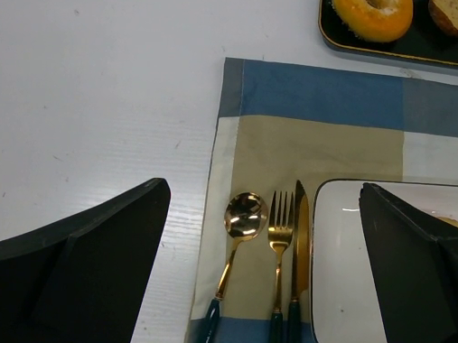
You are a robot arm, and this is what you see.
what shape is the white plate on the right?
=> It looks rectangular with rounded corners and a dark rim.
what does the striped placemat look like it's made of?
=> woven fabric
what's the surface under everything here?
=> It's a plain white or light grey tabletop.
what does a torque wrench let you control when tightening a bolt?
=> how much torque is applied
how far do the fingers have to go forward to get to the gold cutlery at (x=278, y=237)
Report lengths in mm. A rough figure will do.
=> 70 mm
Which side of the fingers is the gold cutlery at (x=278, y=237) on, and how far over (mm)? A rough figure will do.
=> Right: 8 mm
